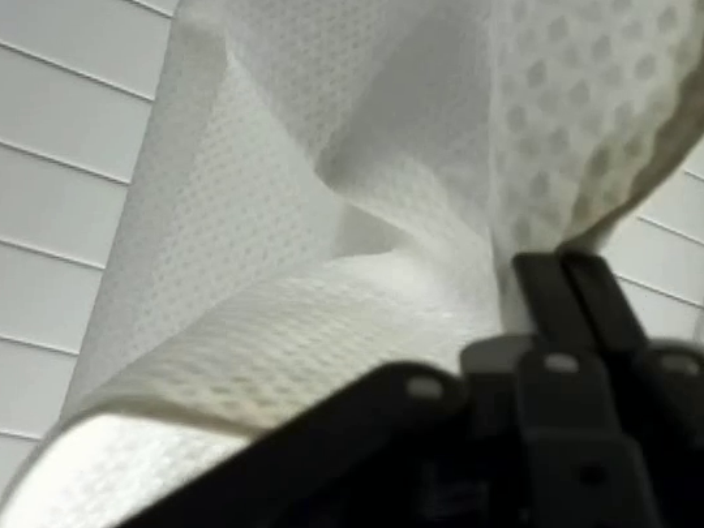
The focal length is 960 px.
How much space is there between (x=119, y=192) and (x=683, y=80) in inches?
27.23

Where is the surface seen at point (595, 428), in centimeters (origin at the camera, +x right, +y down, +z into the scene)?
(2.7, 1.8, 10.8)

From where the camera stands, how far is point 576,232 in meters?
0.166

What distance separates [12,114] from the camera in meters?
0.751

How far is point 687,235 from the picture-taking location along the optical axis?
114.8 centimetres

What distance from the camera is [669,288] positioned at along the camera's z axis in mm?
1145

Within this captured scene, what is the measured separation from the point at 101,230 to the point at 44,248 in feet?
0.152

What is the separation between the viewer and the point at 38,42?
75.1cm

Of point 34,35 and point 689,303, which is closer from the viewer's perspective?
point 34,35

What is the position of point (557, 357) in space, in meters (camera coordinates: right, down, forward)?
(0.027, 0.012, 0.127)

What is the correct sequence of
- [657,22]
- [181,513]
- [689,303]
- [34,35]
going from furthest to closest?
[689,303] > [34,35] > [657,22] > [181,513]

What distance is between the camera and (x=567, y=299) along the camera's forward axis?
148mm

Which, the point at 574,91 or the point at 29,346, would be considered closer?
the point at 574,91

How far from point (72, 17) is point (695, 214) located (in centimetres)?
76.1

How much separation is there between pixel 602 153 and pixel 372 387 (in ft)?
0.226

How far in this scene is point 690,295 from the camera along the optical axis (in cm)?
116.3

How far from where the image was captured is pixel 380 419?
113 mm

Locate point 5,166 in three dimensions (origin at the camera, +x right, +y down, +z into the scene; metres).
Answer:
(-0.269, -0.077, 0.756)

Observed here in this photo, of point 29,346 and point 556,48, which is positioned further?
point 29,346

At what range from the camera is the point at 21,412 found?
802 mm

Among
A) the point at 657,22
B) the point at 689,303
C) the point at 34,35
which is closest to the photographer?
the point at 657,22

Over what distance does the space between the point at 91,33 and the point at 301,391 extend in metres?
0.657
